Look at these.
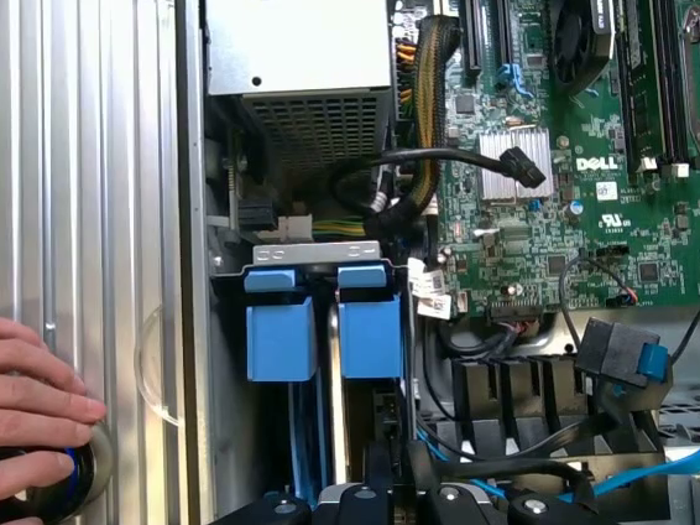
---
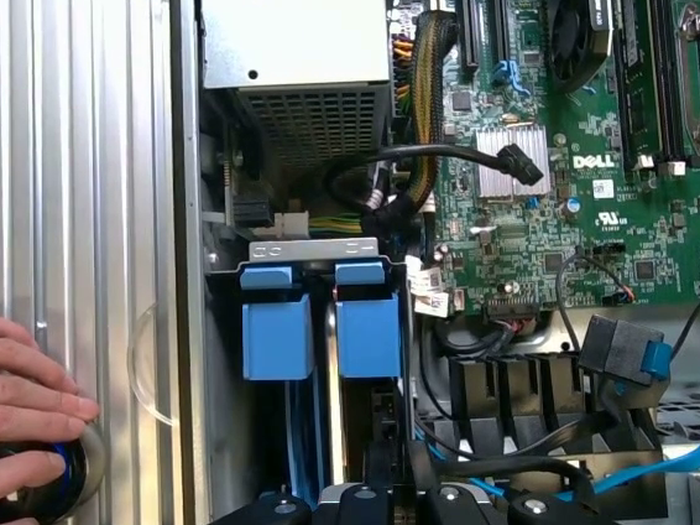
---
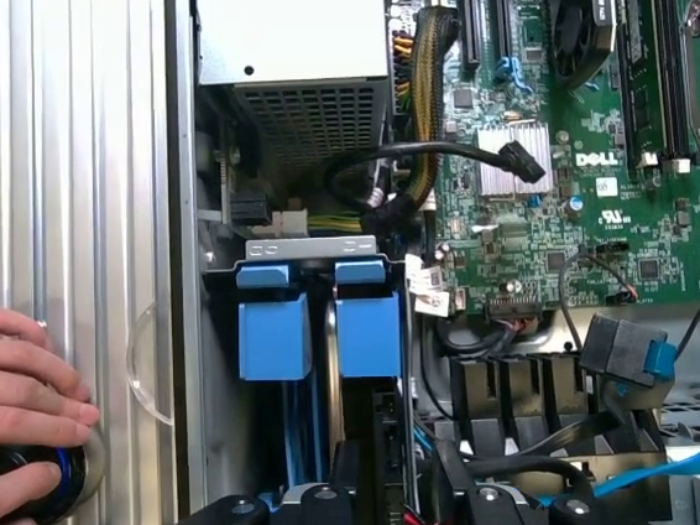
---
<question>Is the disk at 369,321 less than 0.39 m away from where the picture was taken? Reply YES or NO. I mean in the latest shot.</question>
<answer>YES</answer>
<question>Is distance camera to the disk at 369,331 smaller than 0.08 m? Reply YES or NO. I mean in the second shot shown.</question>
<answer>NO</answer>
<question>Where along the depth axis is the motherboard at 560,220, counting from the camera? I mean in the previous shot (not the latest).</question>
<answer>approximately 0.307 m</answer>
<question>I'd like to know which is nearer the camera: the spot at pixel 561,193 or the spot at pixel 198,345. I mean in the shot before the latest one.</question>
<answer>the spot at pixel 198,345</answer>
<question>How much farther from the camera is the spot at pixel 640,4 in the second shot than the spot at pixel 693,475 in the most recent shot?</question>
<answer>0.093 m</answer>
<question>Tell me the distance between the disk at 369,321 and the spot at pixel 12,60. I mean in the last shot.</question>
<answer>approximately 0.345 m</answer>
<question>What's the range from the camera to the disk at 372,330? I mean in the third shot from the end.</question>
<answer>approximately 0.169 m</answer>
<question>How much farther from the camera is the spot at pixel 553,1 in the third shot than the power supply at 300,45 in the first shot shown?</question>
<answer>0.125 m</answer>
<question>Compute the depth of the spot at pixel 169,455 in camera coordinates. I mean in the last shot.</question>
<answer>approximately 0.320 m</answer>
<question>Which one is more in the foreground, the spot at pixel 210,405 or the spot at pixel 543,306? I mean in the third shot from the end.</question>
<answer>the spot at pixel 210,405</answer>
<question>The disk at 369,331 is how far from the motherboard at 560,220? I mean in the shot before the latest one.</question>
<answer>approximately 0.196 m</answer>
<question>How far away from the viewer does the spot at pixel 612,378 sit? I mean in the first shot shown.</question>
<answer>approximately 0.115 m</answer>
